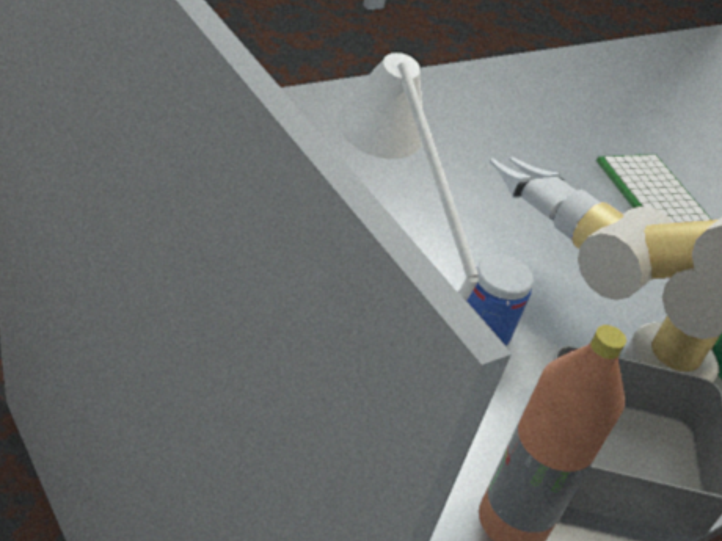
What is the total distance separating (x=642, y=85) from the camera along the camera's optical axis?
1962mm

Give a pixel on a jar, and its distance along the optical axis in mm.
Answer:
[501, 294], 1209 mm

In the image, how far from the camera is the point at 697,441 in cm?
121.8

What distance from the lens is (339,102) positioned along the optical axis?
5.517ft

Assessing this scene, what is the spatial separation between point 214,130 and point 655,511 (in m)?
0.720

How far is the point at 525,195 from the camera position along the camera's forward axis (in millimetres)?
1317

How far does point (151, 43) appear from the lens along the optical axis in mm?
751

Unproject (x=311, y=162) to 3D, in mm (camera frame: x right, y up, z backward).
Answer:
(-30, 66, -573)

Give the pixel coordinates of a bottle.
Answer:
[554,442]

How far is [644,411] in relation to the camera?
4.084 feet

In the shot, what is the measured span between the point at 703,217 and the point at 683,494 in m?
0.682

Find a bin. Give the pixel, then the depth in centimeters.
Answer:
(663, 447), 120.2 centimeters

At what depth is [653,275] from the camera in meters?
1.216

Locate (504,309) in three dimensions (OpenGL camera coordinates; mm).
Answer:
(189, -52, -1222)

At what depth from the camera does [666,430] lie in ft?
4.024
